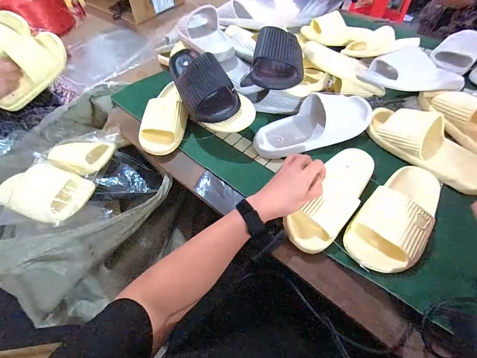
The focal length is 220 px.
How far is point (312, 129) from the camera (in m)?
0.463
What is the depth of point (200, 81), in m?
0.468
